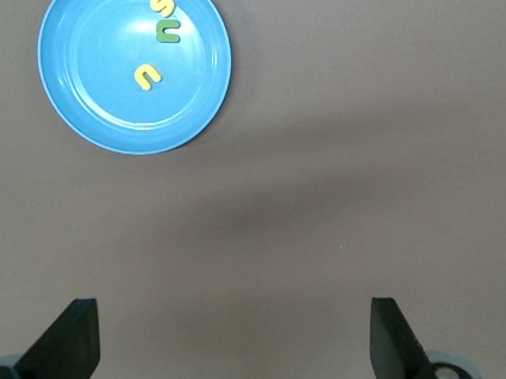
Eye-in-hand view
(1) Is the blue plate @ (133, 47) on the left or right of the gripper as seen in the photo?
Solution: Left.
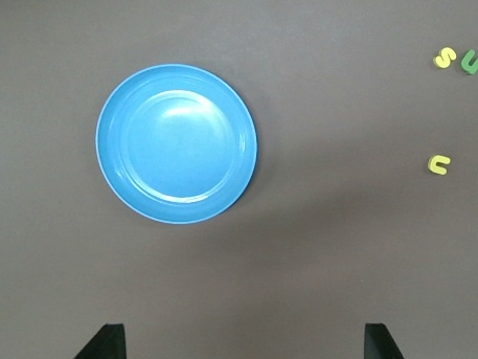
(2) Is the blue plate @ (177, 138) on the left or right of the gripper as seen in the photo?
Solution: Left.
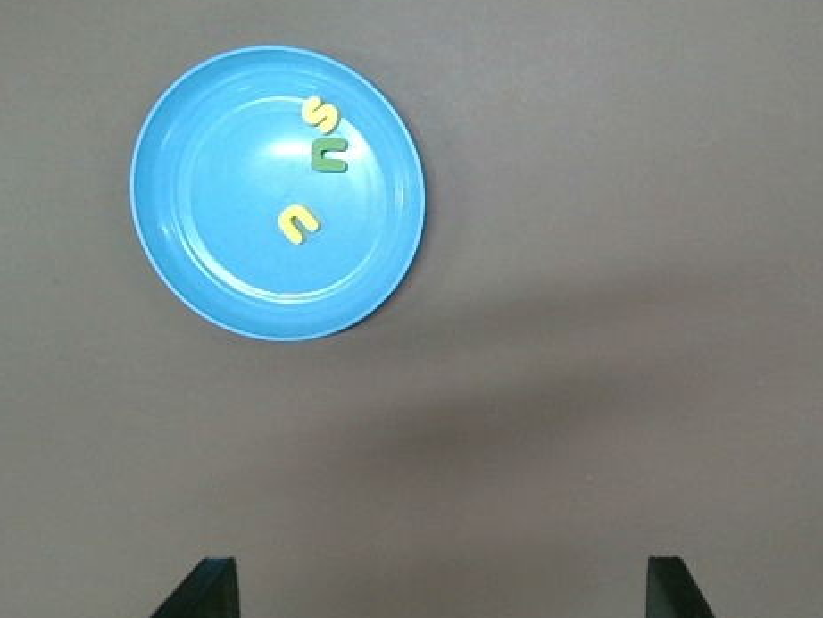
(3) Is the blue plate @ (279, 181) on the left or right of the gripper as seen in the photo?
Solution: Left.
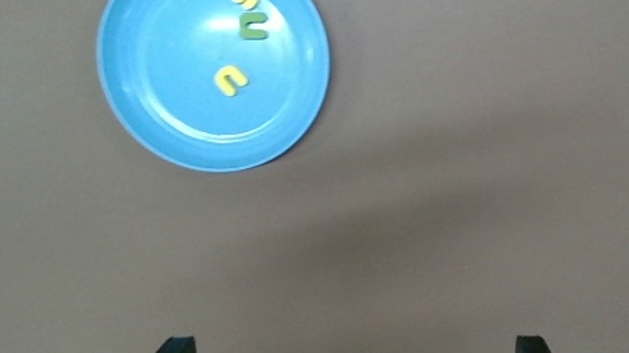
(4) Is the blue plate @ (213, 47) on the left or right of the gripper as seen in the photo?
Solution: Left.
